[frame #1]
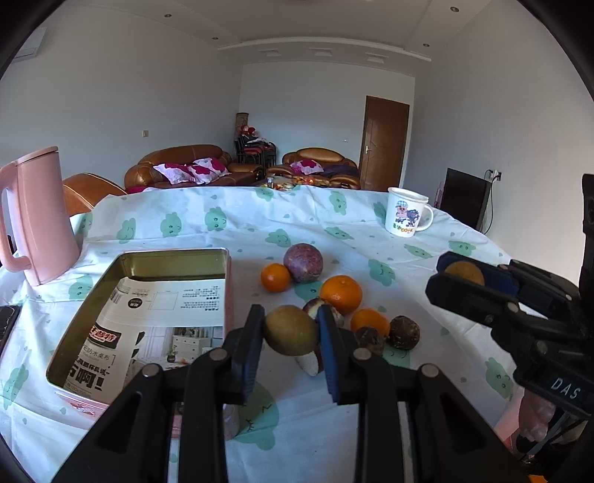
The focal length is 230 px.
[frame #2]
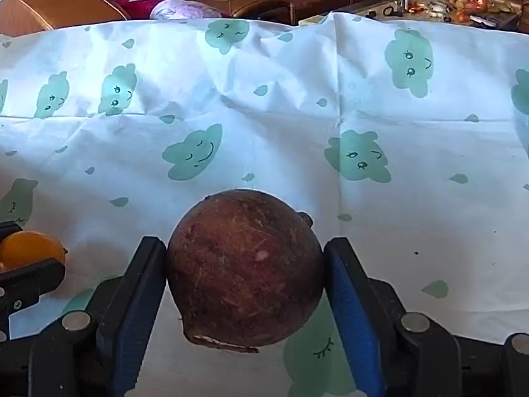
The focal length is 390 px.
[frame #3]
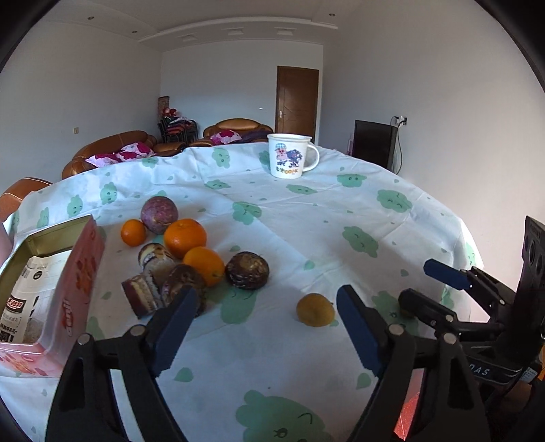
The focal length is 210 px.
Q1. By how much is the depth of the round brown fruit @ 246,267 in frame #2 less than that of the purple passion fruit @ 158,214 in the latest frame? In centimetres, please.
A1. 12.9

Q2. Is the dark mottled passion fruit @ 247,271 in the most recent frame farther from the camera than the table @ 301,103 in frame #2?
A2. No.

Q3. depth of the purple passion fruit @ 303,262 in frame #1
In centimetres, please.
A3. 26.9

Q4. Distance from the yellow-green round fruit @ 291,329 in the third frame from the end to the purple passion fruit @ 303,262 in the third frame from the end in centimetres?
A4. 17.1

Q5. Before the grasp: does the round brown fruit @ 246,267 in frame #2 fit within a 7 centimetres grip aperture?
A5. Yes.

